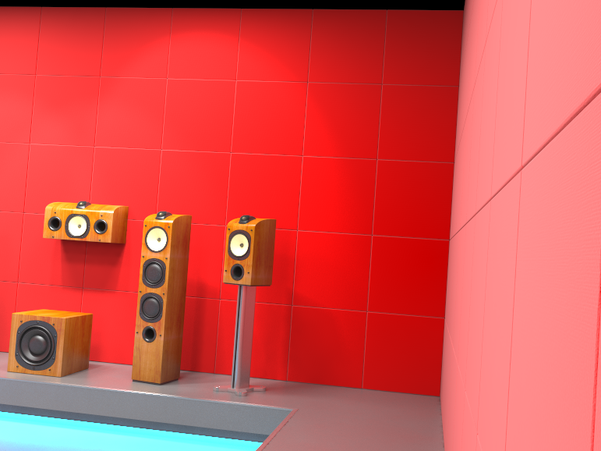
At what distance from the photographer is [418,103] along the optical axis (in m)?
4.51

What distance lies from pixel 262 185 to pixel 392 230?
93 cm

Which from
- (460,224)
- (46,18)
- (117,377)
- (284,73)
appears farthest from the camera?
(46,18)

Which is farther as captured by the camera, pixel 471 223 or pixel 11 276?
pixel 11 276

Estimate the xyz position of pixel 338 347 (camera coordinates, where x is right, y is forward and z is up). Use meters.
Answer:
(0.25, 4.53, -0.80)

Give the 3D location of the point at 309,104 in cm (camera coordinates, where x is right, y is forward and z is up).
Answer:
(6, 464, 81)

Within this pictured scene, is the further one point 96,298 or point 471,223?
point 96,298

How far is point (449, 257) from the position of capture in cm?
427

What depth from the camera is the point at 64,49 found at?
4.99 metres

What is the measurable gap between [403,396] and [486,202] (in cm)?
293

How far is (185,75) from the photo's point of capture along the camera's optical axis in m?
4.82

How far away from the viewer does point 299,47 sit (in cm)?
468

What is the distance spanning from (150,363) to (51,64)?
2.33 m

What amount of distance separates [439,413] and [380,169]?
62.5 inches

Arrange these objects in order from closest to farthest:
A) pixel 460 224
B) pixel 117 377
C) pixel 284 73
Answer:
pixel 460 224 → pixel 117 377 → pixel 284 73

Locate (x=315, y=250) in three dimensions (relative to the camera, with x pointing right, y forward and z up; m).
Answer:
(0.10, 4.59, -0.17)

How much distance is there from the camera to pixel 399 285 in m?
4.47

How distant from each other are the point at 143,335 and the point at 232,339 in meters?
0.67

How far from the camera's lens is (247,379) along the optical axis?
4191 mm

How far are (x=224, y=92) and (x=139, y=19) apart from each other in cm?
83

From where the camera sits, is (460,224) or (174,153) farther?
(174,153)

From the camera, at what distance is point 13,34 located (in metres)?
5.07

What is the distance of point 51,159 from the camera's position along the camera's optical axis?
4968 mm
